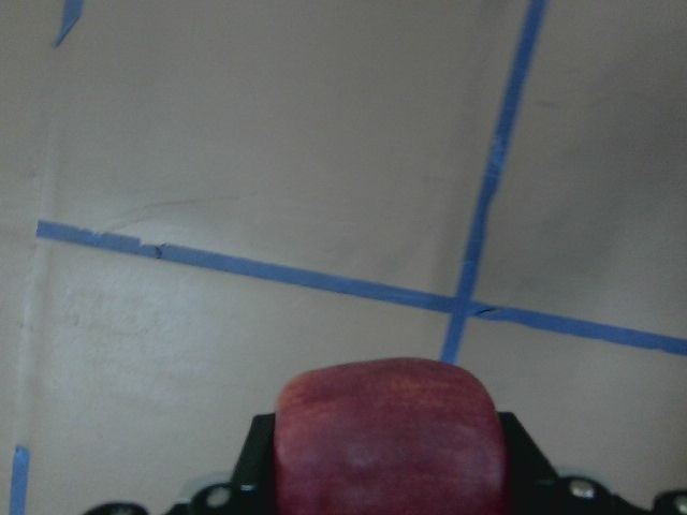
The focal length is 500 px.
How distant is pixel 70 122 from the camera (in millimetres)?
276

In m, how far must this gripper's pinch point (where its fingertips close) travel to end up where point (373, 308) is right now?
0.135

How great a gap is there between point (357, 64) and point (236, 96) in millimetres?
68

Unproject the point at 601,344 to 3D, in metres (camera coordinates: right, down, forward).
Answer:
(0.152, 0.052, 0.296)

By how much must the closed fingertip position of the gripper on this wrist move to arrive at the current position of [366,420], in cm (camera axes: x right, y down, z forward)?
(-0.6, -1.4, -2.5)

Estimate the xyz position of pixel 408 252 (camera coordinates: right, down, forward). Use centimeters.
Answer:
(3.6, -0.3, 28.7)

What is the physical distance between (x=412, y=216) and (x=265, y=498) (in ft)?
0.620

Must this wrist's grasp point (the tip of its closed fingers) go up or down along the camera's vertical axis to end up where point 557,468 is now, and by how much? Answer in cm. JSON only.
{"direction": "down", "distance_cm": 7.3}

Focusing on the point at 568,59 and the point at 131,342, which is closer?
the point at 568,59

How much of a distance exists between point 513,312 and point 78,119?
26.9cm

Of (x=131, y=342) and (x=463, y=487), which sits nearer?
(x=463, y=487)

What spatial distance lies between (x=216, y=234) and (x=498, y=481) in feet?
0.673

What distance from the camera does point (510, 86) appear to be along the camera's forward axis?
0.893ft

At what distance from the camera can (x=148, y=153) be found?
278mm

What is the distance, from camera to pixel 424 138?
0.277 meters

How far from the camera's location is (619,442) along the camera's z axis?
306 mm

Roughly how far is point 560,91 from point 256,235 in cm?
18.6

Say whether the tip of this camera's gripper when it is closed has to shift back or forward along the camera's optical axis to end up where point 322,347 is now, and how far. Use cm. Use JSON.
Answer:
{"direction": "forward", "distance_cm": 13.6}

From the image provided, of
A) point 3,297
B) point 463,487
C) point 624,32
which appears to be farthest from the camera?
point 3,297

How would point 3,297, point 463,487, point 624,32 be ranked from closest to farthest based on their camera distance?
point 463,487
point 624,32
point 3,297

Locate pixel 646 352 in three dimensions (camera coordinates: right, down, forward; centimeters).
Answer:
(17.9, 5.7, 29.7)

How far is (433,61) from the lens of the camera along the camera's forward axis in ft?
0.886

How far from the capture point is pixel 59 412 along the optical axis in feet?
0.995

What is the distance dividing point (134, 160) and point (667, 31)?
0.982ft

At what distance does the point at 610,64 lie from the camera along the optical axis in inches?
10.64

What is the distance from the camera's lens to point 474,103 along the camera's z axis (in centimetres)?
27.4

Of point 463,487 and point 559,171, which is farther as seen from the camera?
point 559,171
